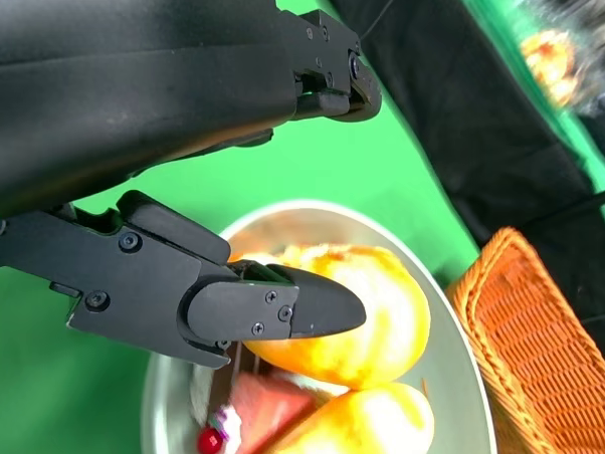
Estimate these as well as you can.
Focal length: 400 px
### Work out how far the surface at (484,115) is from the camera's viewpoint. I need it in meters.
0.762 m

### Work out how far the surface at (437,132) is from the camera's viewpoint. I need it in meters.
0.824 m

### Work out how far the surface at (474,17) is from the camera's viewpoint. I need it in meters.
0.709 m

